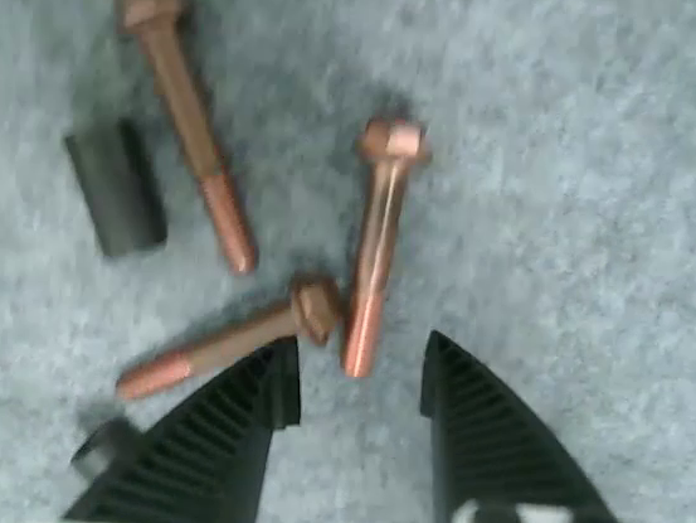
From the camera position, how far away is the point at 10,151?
0.512 feet

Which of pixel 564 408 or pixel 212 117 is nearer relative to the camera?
pixel 212 117

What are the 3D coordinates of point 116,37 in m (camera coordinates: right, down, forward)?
(-0.060, -0.058, 0.146)

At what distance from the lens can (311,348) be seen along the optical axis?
17.4 cm

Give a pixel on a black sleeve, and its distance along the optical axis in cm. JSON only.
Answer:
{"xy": [116, 185], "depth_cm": 14.2}

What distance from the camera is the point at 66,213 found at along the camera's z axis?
16.2 cm

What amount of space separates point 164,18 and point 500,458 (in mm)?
119

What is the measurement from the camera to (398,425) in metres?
0.182

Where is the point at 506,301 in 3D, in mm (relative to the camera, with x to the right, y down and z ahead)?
(46, 12, 168)

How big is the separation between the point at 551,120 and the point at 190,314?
116 millimetres

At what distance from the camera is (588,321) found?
0.169 m

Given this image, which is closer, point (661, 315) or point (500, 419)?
point (500, 419)

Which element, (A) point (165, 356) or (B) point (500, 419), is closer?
(B) point (500, 419)

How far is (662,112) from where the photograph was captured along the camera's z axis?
0.150 metres

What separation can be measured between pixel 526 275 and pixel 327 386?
0.069 meters

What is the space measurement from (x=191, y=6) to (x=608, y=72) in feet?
0.352

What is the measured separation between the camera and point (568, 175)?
156 millimetres

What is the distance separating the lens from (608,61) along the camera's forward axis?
0.146 m
